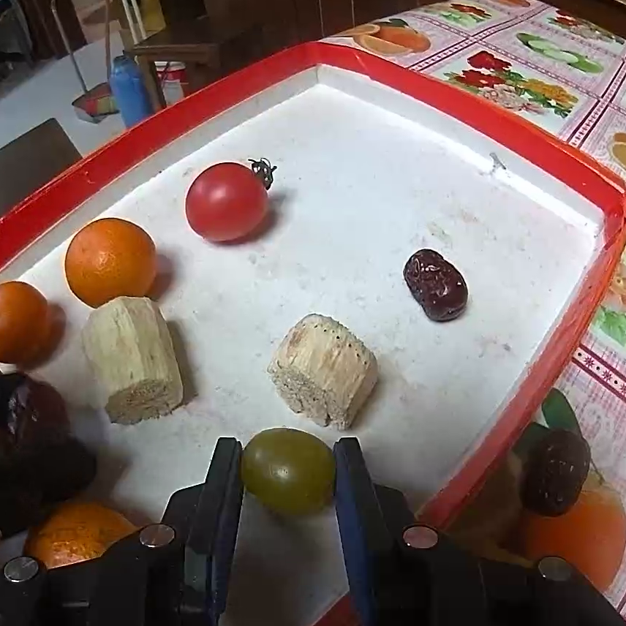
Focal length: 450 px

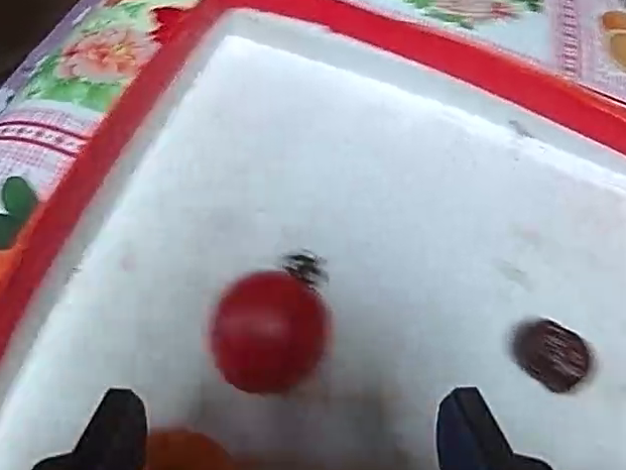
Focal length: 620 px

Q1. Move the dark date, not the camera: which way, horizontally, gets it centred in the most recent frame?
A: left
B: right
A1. A

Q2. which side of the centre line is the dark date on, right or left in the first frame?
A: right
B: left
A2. A

